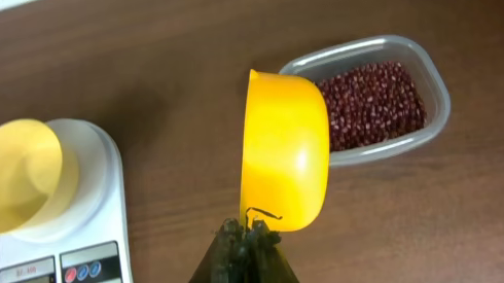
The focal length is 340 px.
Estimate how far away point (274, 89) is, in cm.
11.0
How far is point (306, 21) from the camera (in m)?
0.457
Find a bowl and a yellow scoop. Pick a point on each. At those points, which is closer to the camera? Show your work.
Bowl: pixel (334, 61), depth ≈ 35.4 cm
Yellow scoop: pixel (286, 119), depth ≈ 10.3 cm
Compare the depths: 10.3 < 35.4
Closer to the camera: yellow scoop
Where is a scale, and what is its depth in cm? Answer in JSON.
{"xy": [62, 258], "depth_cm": 36.0}
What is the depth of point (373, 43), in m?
0.343
